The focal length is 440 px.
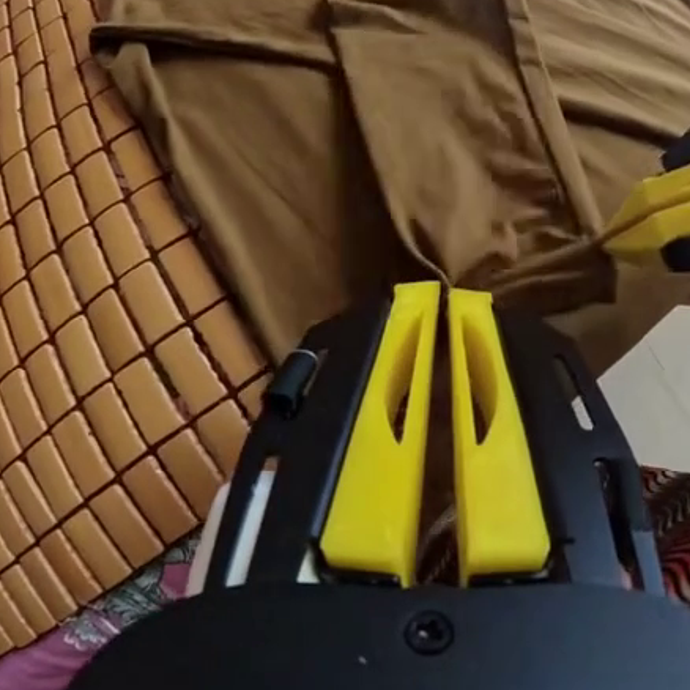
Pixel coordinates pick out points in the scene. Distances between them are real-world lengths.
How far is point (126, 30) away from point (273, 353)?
0.672ft

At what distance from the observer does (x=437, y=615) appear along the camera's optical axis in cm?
5.2

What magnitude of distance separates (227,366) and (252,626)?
151 millimetres

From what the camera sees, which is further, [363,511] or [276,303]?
[276,303]

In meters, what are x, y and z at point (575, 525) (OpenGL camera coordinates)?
(0.035, -0.030, -0.061)

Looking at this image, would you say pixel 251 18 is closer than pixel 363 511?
No

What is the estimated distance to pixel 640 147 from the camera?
201 millimetres

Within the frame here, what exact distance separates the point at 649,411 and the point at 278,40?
83.2 cm

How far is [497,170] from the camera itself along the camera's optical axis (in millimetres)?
201

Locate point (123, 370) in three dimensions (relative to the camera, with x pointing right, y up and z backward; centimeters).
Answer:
(-10.3, -1.4, -19.8)

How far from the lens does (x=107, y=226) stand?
208mm

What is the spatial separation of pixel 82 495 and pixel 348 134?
217mm

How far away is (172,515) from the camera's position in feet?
0.623

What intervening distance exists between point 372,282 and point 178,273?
0.091 metres

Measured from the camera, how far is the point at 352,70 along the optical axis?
21.0 cm

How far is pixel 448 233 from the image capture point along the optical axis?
0.643ft

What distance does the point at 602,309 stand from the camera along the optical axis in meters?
0.207

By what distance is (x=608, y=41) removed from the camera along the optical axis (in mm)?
210

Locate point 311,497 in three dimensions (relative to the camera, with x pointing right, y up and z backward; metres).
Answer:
(-0.006, -0.025, -0.073)

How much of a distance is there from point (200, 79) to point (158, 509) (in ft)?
0.708

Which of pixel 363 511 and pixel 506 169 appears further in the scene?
pixel 506 169
